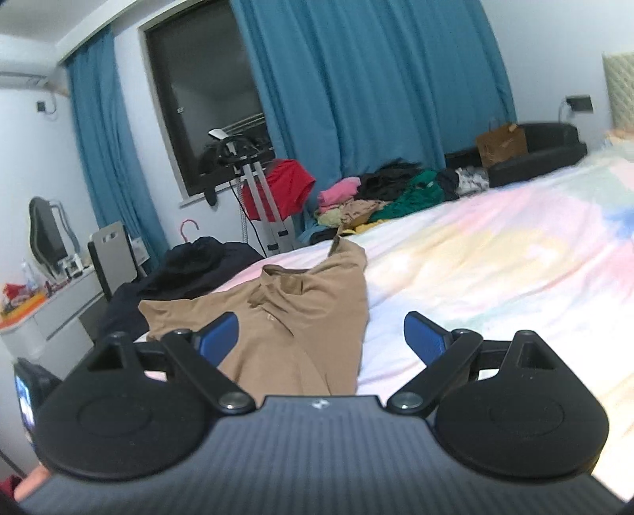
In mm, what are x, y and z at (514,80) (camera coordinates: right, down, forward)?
(1300, -1099, 1416)

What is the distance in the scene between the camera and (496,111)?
1.58 m

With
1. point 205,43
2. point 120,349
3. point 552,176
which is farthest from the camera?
point 205,43

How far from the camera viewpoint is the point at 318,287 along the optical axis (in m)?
0.55

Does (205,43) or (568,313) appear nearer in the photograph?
(568,313)

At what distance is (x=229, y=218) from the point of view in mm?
1885

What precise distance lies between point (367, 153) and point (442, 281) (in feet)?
4.35

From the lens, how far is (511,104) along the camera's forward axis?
60.67 inches

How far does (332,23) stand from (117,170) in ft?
5.65

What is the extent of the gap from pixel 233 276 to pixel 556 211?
2.805 ft

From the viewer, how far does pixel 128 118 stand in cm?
164.8

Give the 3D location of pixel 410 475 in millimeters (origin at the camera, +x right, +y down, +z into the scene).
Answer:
(15, 38, 36)

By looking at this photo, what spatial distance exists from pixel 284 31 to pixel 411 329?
6.155 ft

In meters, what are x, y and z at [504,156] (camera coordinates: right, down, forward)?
(1.034, -0.490, 1.360)

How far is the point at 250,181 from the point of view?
1259 mm

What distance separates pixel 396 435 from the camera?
4.6 cm

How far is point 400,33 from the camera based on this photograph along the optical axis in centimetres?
142.6

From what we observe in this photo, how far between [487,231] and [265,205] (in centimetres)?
109.8

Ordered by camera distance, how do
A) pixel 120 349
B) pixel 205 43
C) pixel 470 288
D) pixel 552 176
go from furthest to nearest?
pixel 205 43 > pixel 552 176 > pixel 470 288 > pixel 120 349

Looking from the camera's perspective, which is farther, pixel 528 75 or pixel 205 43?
pixel 205 43

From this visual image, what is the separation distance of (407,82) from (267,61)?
2.817 ft

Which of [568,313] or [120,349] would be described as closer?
[120,349]

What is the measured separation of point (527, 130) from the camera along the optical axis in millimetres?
1309
